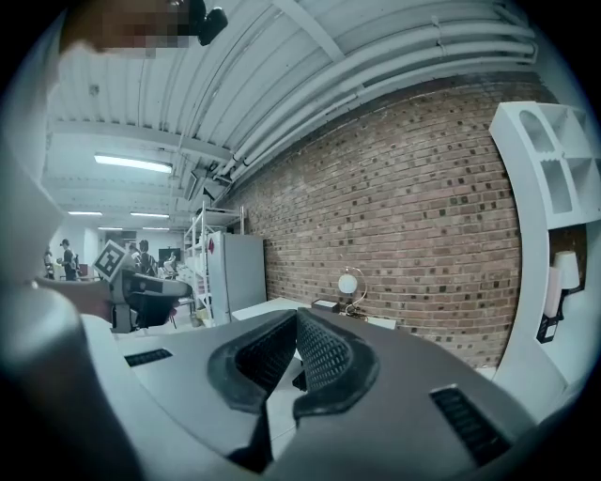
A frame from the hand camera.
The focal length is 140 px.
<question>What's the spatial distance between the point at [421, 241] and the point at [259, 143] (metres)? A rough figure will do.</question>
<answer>approx. 1.9 metres</answer>
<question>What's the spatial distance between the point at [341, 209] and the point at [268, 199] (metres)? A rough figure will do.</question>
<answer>approx. 1.0 metres</answer>
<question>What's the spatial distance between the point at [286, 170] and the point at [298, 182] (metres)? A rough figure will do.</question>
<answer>approx. 0.3 metres</answer>
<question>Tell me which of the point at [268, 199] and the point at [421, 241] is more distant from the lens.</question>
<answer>the point at [268, 199]</answer>
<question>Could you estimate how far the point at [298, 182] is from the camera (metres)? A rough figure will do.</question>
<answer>approx. 1.5 metres</answer>
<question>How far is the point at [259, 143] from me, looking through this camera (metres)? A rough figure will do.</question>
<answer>approx. 1.5 metres</answer>
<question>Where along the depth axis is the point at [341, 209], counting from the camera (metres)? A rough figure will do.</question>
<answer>approx. 1.1 metres</answer>
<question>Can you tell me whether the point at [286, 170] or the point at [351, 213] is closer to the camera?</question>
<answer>the point at [351, 213]</answer>
